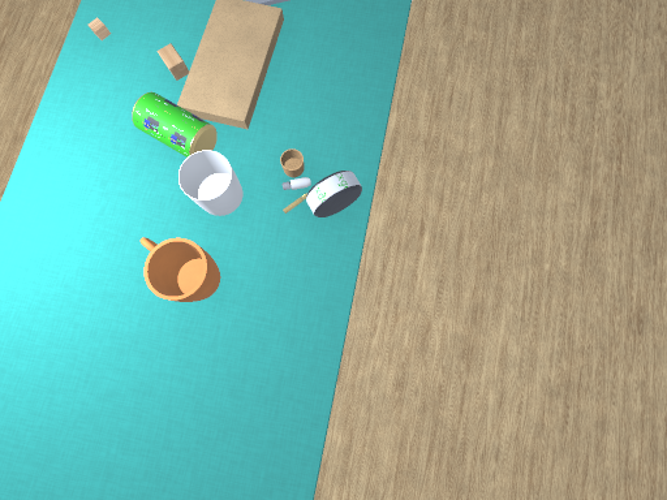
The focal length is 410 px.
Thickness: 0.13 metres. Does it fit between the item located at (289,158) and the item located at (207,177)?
No
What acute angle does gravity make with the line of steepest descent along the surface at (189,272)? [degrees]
89°
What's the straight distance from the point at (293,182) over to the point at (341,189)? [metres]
0.11 metres
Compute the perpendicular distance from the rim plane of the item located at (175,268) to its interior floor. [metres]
0.09 metres
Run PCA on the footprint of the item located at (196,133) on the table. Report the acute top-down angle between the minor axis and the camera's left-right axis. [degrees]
56°
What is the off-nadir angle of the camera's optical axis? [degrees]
12°
